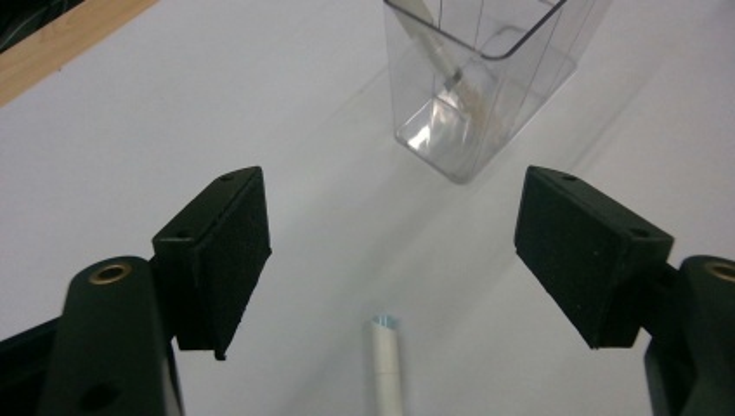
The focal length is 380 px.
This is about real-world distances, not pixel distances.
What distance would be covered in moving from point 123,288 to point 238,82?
252 millimetres

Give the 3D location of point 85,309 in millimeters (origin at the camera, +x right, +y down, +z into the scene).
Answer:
(-47, 17, 62)

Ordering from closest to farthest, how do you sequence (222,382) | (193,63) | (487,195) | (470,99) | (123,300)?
(123,300)
(470,99)
(222,382)
(487,195)
(193,63)

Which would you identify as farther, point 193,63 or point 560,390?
point 193,63

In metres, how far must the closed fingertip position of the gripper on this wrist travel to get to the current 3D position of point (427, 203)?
0.120

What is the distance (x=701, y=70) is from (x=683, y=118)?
0.043 meters

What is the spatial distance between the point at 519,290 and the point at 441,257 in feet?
0.147

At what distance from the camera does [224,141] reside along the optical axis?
0.265m

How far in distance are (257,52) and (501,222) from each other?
0.737 feet

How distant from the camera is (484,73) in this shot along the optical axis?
0.147 metres

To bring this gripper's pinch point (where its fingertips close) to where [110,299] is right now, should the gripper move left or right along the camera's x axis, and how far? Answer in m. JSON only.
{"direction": "left", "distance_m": 0.054}

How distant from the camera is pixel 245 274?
0.294 feet

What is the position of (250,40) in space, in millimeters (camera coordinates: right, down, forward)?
(-95, -135, 302)

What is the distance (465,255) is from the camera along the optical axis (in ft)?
0.701

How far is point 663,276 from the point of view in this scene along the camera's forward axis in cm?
7.4

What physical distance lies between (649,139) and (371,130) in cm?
17.2

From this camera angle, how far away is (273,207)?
0.240 meters

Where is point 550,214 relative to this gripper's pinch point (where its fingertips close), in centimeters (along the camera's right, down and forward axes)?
(3.6, 0.0, -1.8)

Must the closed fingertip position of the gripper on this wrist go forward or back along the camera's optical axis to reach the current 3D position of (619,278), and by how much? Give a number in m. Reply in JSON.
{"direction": "back", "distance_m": 0.038}

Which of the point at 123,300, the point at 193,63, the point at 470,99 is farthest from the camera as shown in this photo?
the point at 193,63

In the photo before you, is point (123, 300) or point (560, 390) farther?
point (560, 390)

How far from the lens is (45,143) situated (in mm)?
284

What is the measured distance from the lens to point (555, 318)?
195 millimetres

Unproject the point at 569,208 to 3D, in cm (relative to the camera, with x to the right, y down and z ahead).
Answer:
(4.7, 0.0, 8.7)

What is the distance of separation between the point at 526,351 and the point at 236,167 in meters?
0.208

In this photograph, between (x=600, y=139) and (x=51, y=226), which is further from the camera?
(x=51, y=226)

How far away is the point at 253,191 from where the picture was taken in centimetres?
9.6
